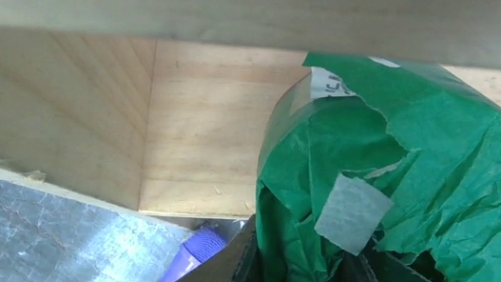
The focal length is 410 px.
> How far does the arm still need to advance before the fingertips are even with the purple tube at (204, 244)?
11.5 centimeters.
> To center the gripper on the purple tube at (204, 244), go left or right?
Left.
